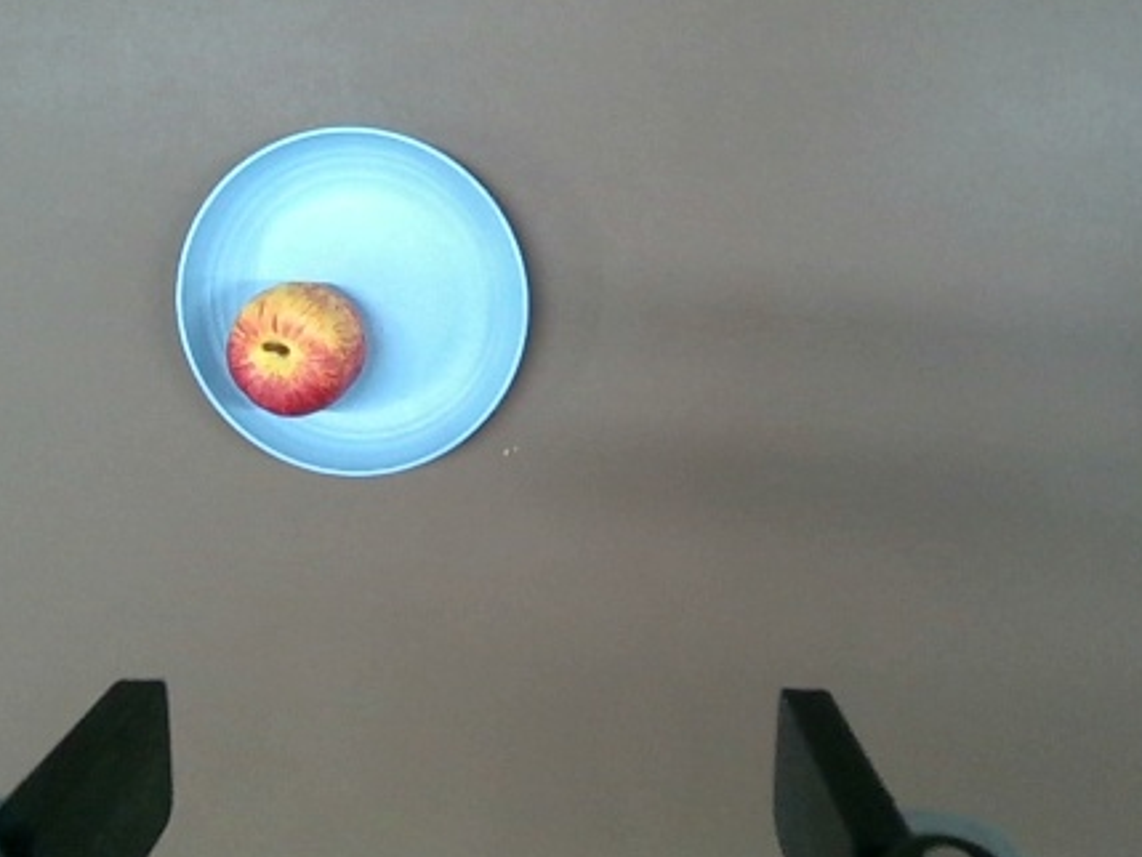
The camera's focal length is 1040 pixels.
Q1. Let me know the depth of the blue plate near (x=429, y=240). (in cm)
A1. 59.8 centimeters

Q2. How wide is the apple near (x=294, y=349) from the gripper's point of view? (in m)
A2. 0.074 meters

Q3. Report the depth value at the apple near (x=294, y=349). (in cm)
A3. 55.1 centimeters

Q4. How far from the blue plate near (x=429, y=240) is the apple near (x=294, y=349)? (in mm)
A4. 104 millimeters

